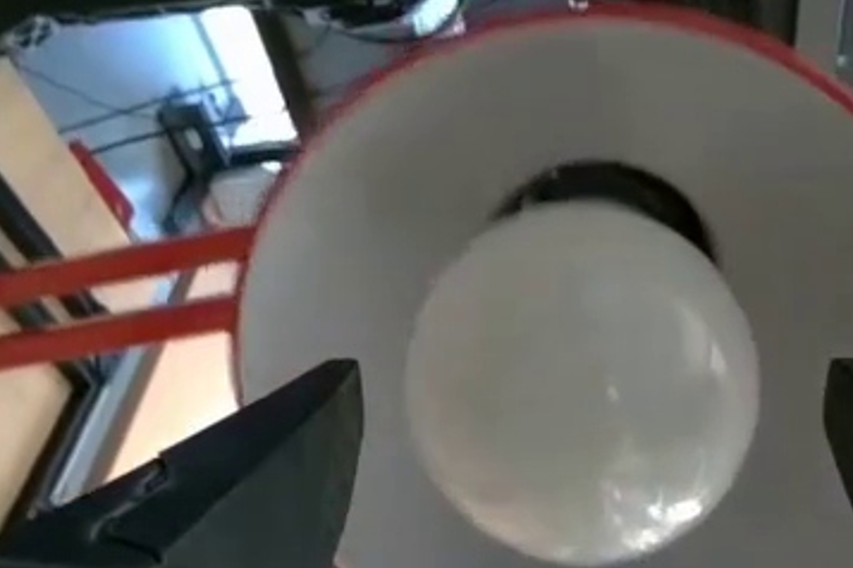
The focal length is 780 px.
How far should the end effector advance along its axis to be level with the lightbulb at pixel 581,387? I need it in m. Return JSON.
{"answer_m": 0.022}
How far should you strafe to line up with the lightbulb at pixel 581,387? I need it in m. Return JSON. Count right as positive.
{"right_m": -0.001}
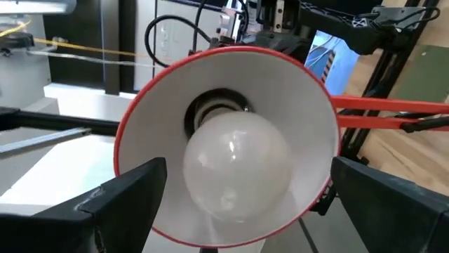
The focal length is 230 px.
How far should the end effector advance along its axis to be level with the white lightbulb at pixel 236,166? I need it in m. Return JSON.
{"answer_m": 0.010}
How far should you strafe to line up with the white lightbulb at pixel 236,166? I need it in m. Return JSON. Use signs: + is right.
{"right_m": -0.007}
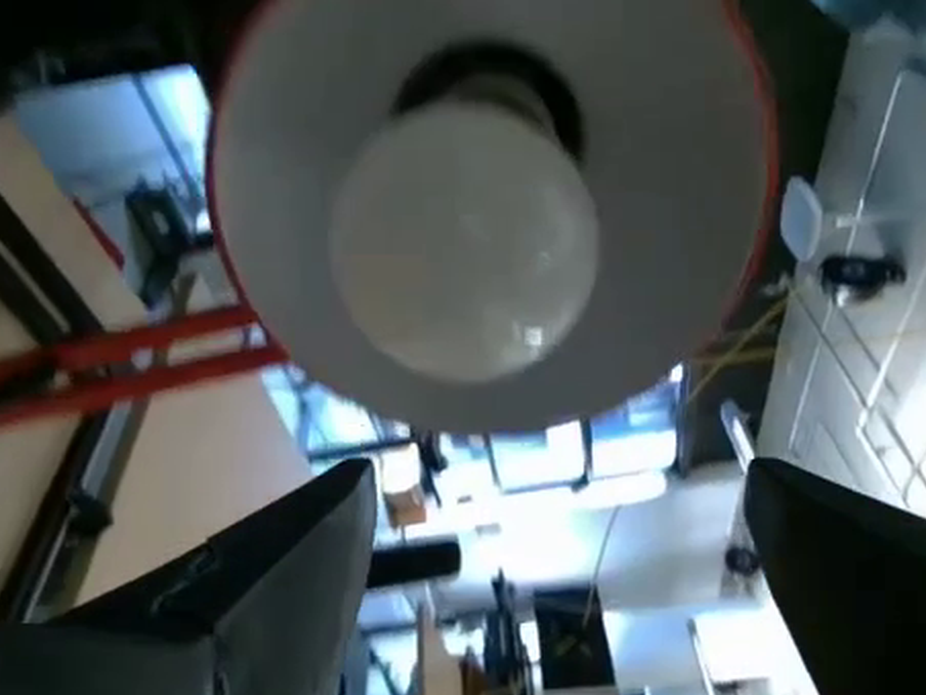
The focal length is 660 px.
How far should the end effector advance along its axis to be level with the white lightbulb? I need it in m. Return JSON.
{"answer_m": 0.025}
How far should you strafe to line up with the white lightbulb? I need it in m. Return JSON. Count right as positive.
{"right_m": -0.018}
